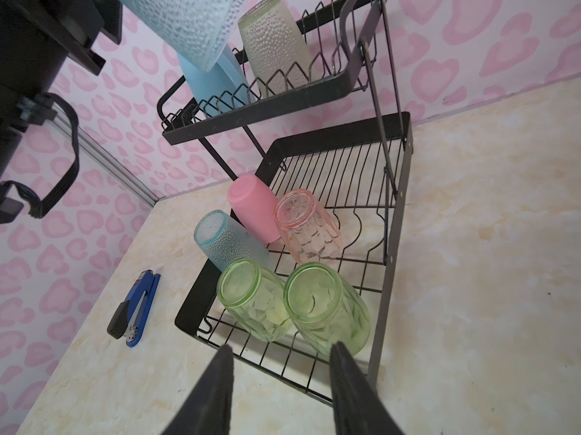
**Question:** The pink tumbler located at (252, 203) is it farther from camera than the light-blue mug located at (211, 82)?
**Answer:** Yes.

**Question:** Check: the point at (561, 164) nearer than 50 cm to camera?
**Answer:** Yes.

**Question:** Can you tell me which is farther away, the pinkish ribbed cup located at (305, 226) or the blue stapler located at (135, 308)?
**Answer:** blue stapler

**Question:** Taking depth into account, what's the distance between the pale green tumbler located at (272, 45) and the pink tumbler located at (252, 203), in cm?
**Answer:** 19.3

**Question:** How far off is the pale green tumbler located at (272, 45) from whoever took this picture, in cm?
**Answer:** 26.3

